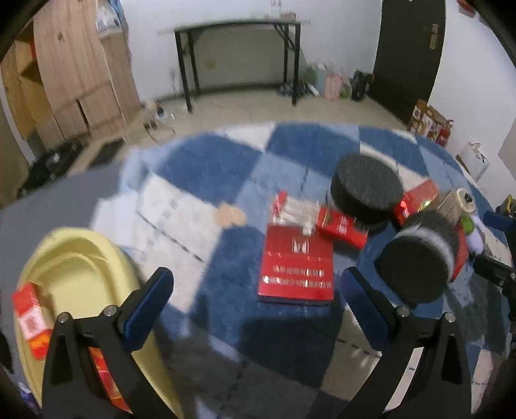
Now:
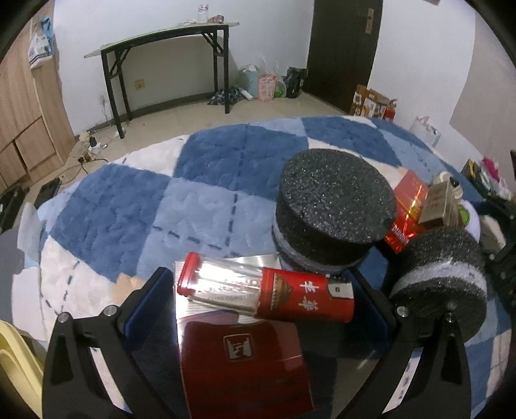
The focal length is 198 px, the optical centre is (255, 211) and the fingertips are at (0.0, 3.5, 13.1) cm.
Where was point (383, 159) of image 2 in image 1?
[414, 168]
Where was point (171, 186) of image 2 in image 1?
[263, 156]
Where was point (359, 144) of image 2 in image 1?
[398, 154]
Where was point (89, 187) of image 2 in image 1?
[194, 146]
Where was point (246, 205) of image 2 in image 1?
[312, 177]
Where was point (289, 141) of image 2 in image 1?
[347, 143]
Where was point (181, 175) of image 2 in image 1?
[270, 150]
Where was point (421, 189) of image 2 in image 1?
[435, 194]
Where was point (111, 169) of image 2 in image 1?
[214, 137]
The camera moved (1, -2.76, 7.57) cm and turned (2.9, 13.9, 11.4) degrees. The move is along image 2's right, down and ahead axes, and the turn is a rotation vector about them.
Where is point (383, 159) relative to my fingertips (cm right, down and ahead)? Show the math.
Same point in image 1: (414, 168)
Lens distortion: too large to triangulate
Depth ≈ 19.1 cm
Right of the camera ≈ 15.1 cm
Down from the camera ≈ -6.1 cm
Offset = (right, down, depth) − fingertips = (15.1, -6.1, 19.1) − (0.0, 3.5, 13.1) = (15.1, -9.6, 6.0) cm
Between the fingers? no
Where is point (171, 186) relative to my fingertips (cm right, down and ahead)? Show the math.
Same point in image 1: (263, 156)
Lens distortion: too large to triangulate
Depth ≈ 14.5 cm
Right of the camera ≈ -6.6 cm
Down from the camera ≈ -2.0 cm
Offset = (right, down, depth) − fingertips = (-6.6, -2.0, 14.5) − (0.0, 3.5, 13.1) = (-6.6, -5.5, 1.4) cm
Between the fingers? no
